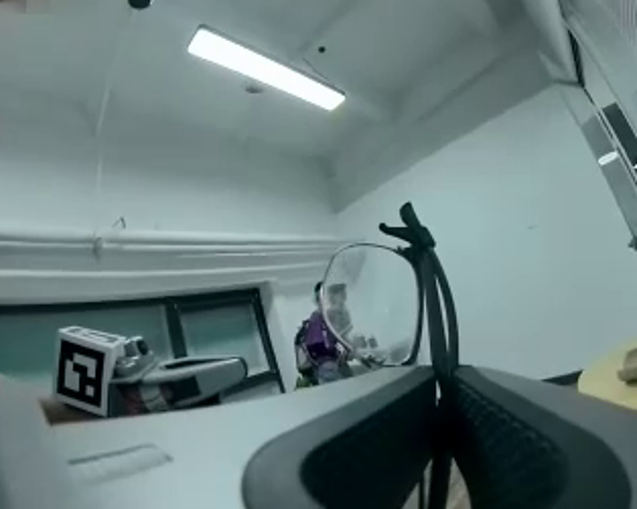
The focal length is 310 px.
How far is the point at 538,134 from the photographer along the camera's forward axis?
195.9 cm

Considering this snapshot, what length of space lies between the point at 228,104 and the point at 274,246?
1433 mm

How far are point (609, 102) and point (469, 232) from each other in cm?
176.2

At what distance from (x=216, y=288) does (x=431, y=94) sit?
2.894 m

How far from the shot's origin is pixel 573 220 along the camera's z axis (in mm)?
1802

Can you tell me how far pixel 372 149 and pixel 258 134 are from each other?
129.9 centimetres

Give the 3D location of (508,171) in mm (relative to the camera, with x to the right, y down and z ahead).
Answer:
(1580, -715, 2207)

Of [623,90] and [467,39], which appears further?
[467,39]

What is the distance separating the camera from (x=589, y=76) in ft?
4.553

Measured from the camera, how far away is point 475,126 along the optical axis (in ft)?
7.939

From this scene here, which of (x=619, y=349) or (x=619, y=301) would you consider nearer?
(x=619, y=349)

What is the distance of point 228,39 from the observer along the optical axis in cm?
168.9

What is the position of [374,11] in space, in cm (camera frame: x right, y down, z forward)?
(29.7, -197.3, 207.6)

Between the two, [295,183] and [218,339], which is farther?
[295,183]

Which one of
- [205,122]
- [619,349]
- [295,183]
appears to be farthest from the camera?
[295,183]

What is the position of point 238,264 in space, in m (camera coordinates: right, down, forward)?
(-0.761, 0.099, 3.103)

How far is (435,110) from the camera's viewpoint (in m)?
2.763

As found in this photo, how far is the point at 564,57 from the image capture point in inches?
52.35

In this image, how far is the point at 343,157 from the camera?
12.615 ft

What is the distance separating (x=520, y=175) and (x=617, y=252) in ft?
3.432

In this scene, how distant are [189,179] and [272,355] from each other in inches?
74.79

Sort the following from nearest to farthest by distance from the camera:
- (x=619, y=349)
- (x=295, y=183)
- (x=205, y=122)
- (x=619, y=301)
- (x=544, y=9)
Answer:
1. (x=619, y=349)
2. (x=544, y=9)
3. (x=619, y=301)
4. (x=205, y=122)
5. (x=295, y=183)

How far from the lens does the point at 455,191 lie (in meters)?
2.633
